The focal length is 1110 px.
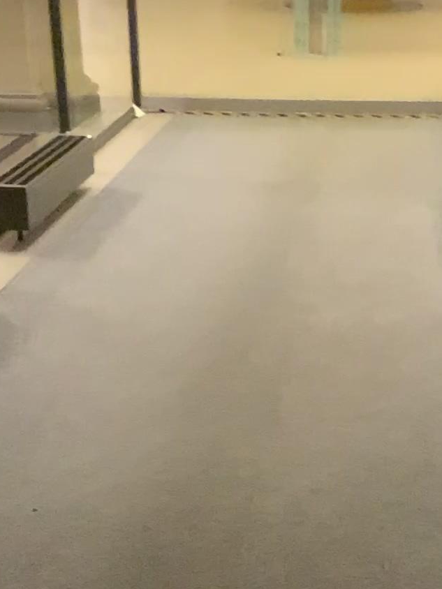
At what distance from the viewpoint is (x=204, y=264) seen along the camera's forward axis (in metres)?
4.88

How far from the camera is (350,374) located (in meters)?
3.78

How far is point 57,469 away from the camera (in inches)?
127

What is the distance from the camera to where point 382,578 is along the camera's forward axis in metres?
2.64

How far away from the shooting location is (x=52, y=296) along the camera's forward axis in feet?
15.0

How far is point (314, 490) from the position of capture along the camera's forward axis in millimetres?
3053

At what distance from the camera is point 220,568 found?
2.71m

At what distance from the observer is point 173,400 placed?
11.9 ft
